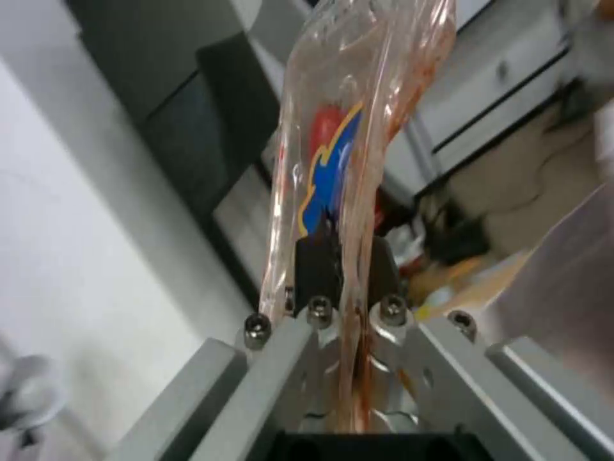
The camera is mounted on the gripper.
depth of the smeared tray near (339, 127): 0.13 m
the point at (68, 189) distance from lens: 0.69 m
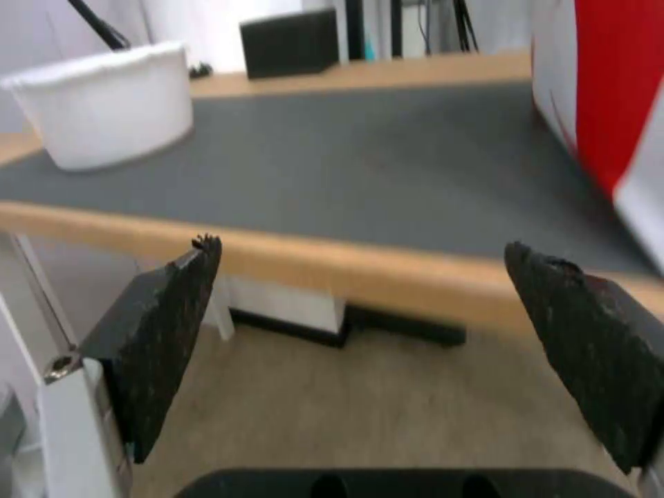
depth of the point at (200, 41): 0.99 m
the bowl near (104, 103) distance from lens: 0.40 m
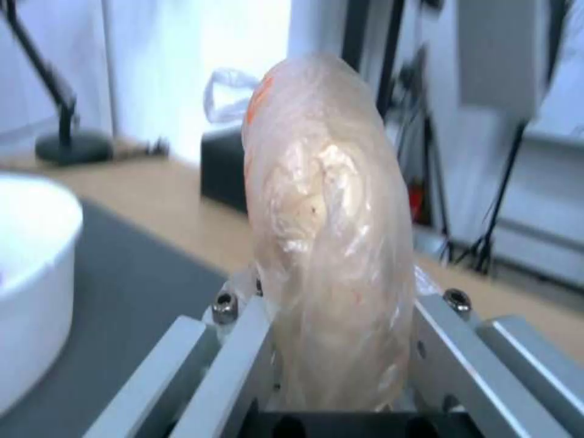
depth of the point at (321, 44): 0.70 m
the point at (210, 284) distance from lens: 0.40 m
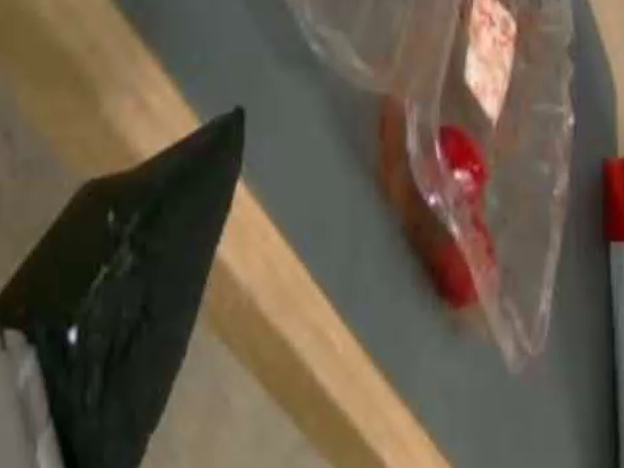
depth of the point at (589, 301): 0.40 m
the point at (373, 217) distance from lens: 0.22 m
